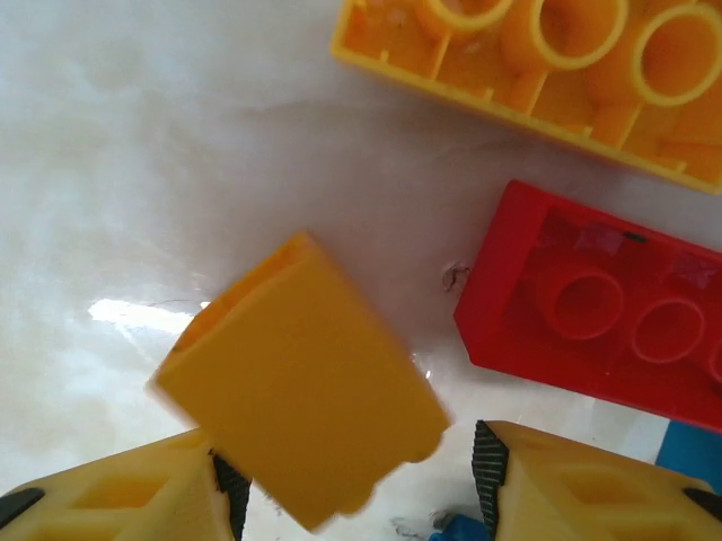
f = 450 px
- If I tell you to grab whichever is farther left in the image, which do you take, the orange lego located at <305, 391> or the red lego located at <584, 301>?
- the orange lego
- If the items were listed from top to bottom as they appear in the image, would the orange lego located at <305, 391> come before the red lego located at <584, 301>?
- no
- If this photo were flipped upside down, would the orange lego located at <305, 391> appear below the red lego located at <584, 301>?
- no
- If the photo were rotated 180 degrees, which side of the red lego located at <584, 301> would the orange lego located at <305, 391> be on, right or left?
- right
